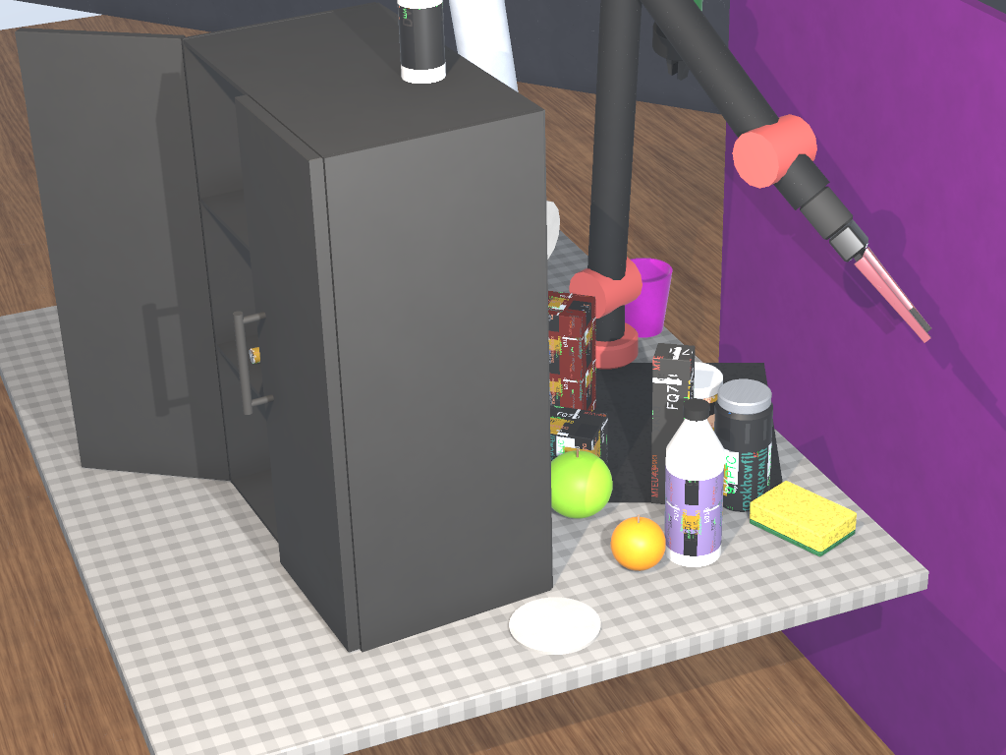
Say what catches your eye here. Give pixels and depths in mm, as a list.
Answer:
- cup [649,298]: 2731 mm
- box [668,405]: 2315 mm

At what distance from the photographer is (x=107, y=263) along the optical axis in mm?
2339

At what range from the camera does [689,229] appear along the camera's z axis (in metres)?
4.948

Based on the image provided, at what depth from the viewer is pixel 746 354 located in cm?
335.5

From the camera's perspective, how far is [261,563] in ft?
7.537

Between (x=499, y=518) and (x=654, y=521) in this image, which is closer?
(x=499, y=518)

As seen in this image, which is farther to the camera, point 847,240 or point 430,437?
point 847,240

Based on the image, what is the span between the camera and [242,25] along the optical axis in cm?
632.3

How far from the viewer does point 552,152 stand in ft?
17.769

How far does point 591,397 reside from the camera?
8.429ft

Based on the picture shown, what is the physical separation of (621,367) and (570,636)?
62.7cm

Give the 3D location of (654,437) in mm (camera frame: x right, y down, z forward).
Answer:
(182, 73, 2341)

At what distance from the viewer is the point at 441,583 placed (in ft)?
7.063

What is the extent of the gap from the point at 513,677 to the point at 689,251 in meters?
2.850

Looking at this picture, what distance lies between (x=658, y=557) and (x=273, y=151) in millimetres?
666

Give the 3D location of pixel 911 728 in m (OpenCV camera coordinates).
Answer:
(0.647, 0.557, 3.086)

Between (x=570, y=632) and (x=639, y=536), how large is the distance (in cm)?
14.9

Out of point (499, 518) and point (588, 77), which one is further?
point (588, 77)
